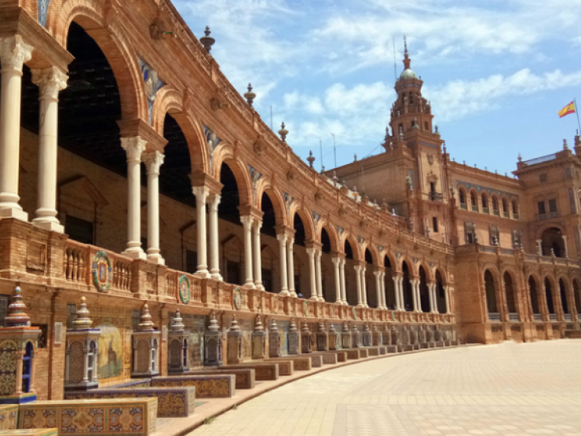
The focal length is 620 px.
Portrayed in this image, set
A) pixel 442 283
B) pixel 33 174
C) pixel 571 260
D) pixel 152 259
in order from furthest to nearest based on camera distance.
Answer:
pixel 571 260 > pixel 442 283 > pixel 33 174 > pixel 152 259

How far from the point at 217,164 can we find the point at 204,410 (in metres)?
9.10

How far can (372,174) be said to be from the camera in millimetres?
57385

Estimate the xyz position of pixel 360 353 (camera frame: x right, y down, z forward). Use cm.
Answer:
(308, 595, 2711)

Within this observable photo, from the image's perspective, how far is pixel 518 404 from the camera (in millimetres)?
10974

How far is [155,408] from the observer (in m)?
7.63

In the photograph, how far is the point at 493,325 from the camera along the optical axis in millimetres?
48301

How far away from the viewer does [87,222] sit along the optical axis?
1796cm

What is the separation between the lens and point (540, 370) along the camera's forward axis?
18.9 m

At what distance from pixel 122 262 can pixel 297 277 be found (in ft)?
81.8

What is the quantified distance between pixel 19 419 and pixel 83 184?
11353 mm

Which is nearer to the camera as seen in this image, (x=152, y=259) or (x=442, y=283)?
(x=152, y=259)

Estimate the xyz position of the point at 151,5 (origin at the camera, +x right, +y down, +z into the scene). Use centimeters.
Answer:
(-301, -463, 1346)

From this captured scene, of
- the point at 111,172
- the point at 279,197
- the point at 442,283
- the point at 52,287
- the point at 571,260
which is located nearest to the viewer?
the point at 52,287

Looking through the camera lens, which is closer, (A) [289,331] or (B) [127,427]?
(B) [127,427]

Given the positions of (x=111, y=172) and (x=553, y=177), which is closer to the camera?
(x=111, y=172)

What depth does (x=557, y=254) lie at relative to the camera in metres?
65.1

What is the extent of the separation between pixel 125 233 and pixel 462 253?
35.3 m

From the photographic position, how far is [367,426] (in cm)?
874

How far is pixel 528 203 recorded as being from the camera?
6622cm

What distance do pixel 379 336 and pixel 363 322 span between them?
7.09 ft

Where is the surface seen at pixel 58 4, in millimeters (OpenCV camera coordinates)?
(-3674, -3381, 9792)

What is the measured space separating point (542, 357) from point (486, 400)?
52.9 ft
